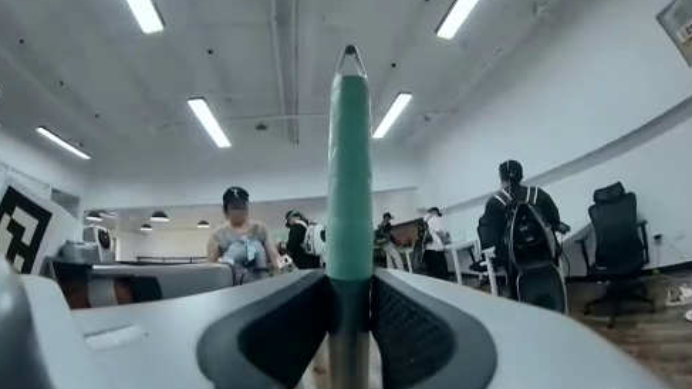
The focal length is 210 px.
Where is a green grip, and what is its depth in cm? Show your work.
Location: (348, 229)
Edges: (328, 177), (371, 177)
Apparent span = 371 - 328 = 43 px
Physical span: about 2.0 cm
Depth = focal length * physical span / apparent span = 210 * 2.0 / 43 = 9.8 cm
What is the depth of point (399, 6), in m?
2.12
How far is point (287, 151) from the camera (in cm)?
473.7
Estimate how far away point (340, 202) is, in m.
0.10
